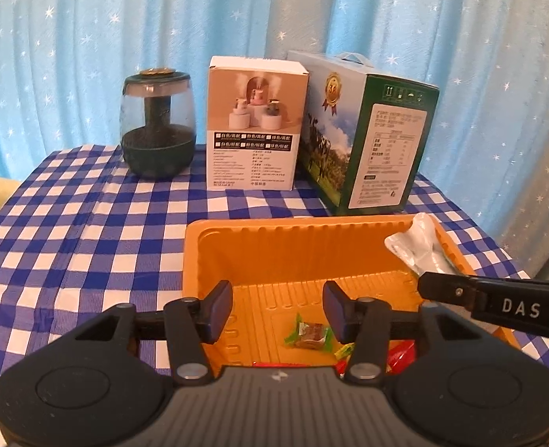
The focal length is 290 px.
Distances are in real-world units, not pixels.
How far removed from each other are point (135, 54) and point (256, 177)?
0.475 meters

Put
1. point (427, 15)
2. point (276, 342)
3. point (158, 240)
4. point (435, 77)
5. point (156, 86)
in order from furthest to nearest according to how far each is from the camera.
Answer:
point (435, 77) > point (427, 15) > point (156, 86) > point (158, 240) > point (276, 342)

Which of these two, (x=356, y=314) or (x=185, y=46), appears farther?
(x=185, y=46)

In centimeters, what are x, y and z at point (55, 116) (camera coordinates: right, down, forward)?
(-65.8, -31.3, 65.9)

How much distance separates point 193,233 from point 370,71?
0.910 feet

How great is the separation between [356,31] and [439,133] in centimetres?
34.6

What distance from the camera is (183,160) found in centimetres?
44.4

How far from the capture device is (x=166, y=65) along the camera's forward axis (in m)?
0.589

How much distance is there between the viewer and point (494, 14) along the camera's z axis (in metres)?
0.437

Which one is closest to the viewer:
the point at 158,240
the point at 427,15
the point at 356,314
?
the point at 356,314

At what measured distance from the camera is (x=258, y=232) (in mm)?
269

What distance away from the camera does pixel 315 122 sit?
42.8cm

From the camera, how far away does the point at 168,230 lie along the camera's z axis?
13.81 inches

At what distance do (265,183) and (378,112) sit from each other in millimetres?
201

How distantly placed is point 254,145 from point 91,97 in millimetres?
583

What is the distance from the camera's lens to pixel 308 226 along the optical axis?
0.909 feet

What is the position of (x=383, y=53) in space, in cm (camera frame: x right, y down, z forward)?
(24.0, -37.2, 54.1)

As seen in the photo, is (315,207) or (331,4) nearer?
(315,207)

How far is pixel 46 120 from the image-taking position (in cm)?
66.2

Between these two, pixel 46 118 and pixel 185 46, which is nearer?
pixel 185 46

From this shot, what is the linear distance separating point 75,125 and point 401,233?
0.903 meters

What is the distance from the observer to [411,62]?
1.786 ft

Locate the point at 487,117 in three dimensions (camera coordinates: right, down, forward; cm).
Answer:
(58.4, -28.6, 61.4)
